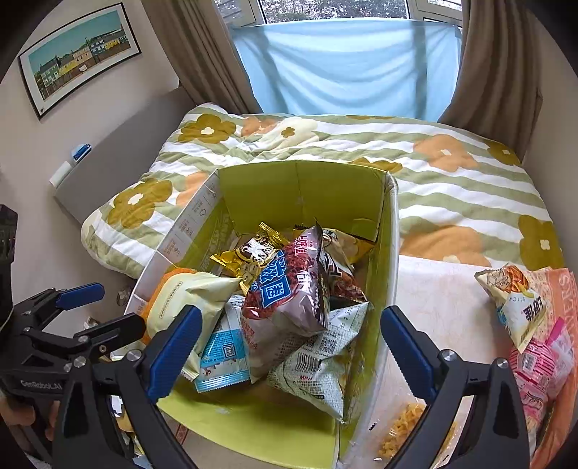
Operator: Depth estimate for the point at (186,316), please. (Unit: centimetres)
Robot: 9.8 centimetres
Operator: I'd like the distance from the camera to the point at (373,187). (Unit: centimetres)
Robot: 24.8 centimetres
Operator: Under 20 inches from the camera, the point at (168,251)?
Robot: Yes
